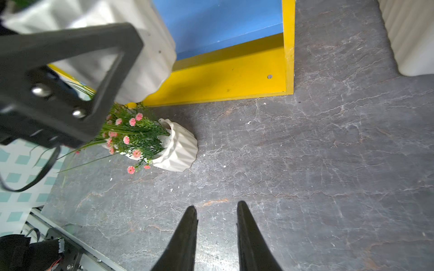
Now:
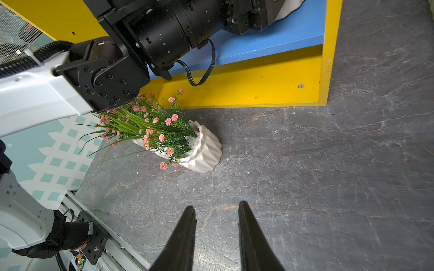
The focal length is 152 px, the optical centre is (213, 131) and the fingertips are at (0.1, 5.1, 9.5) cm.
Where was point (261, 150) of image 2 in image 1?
[236, 143]
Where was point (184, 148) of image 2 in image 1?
[156, 148]
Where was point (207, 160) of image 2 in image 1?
[183, 159]
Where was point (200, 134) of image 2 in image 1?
[172, 132]
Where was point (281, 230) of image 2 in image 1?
[257, 219]
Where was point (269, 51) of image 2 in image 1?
[233, 42]
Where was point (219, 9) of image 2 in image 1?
out of view
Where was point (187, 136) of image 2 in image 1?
[158, 135]
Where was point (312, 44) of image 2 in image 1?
[273, 33]
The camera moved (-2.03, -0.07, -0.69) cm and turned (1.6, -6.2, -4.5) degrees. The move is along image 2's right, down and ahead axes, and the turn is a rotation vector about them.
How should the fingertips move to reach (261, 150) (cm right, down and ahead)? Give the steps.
Match in image 1: (236, 143)
Lens distortion: small
Without the rotation = (236, 143) rotated by (-1.6, 6.2, 4.5) degrees = (252, 150)
Parallax in x = 252 - 261 = -9 px, too small to triangulate
Depth: about 30.3 cm
Right of the camera: about 9.6 cm
Down from the camera: about 3.6 cm
Offset = (right, down, depth) - fingertips = (9.6, 3.6, 30.3) - (0.1, 5.1, 9.5) = (9.5, -1.5, 20.8) cm
Between the fingers? no
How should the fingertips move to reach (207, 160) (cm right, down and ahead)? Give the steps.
Match in image 1: (183, 159)
Lens distortion: small
Without the rotation = (183, 159) rotated by (-1.6, 6.2, 4.5) degrees = (197, 161)
Parallax in x = 197 - 207 = -10 px
Pixels from centre = 197 - 213 = -16 px
Depth = (focal length * move right - pixels from centre * move ahead) / parallax = (152 * (-2.03) - (-16) * (-0.69)) / (-10) = (-308.56 - 11.04) / (-10) = -319.6 / (-10) = 32.0 cm
Right of the camera: about -1.1 cm
Down from the camera: about 5.8 cm
Offset = (right, down, depth) - fingertips = (-1.1, 5.8, 32.0) - (0.1, 5.1, 9.5) = (-1.2, 0.7, 22.5) cm
Between the fingers? no
